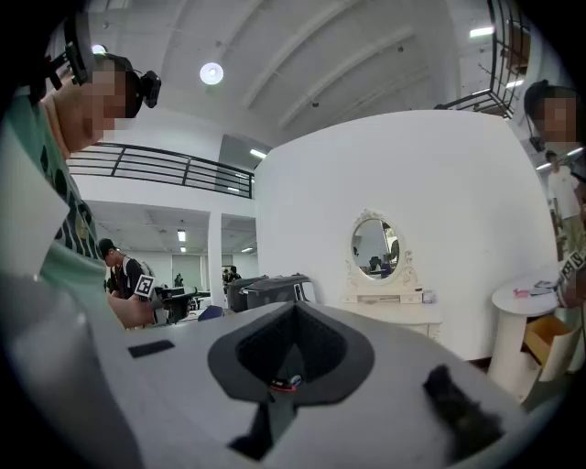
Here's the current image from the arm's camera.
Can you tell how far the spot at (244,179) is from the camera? 3.36 meters.
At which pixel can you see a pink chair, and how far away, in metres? I can't find the pink chair in this picture.
